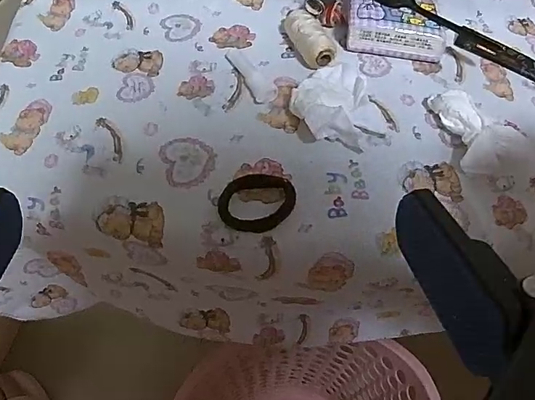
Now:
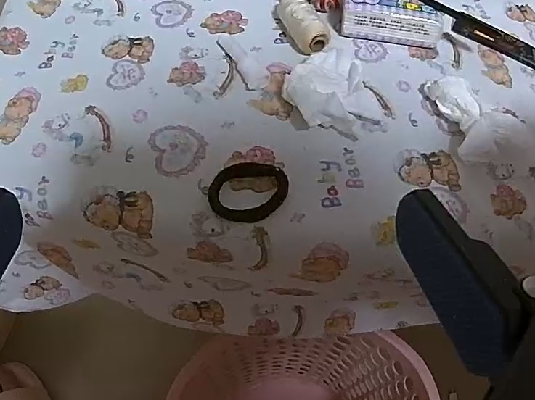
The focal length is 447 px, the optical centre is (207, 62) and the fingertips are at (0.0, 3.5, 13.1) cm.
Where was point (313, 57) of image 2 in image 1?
[319, 72]
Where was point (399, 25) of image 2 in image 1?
[403, 40]
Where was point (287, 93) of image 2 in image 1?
[295, 106]
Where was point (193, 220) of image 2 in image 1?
[203, 230]
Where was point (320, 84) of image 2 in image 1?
[326, 98]
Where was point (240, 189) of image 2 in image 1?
[248, 200]
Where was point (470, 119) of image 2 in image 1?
[473, 132]
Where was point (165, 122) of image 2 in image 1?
[174, 134]
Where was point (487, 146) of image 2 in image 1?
[488, 158]
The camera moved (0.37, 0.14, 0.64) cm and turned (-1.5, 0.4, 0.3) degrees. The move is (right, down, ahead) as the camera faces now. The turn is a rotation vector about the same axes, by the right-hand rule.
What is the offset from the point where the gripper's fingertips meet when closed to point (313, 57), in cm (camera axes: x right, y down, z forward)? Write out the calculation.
In image 1: (319, 72)
Lens distortion: small
With the camera's turn undone = (319, 72) rotated by (1.5, -0.4, -0.3) degrees = (316, 60)
Shift in x = 316 - 313 = 3 px, too small to triangulate
Depth: about 28.1 cm
Right of the camera = (x - centre x) * depth / focal length = (313 - 207) * 28.1 / 447 = 6.7 cm
Down from the camera = (y - centre y) * depth / focal length = (57 - 62) * 28.1 / 447 = -0.3 cm
Offset = (right, down, depth) - fingertips = (6.7, -0.3, 28.1) - (0.0, 3.5, 13.1) = (6.7, -3.8, 15.0) cm
Is that point where the fingertips would close? no
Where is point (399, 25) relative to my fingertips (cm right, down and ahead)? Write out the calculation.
In image 1: (403, 40)
Lens distortion: too large to triangulate
Depth: about 28.7 cm
Right of the camera: about 13.2 cm
Down from the camera: about -2.5 cm
Offset = (right, down, depth) - fingertips = (13.2, -2.5, 28.7) - (0.0, 3.5, 13.1) = (13.2, -6.0, 15.6) cm
Is that point where the fingertips would close? no
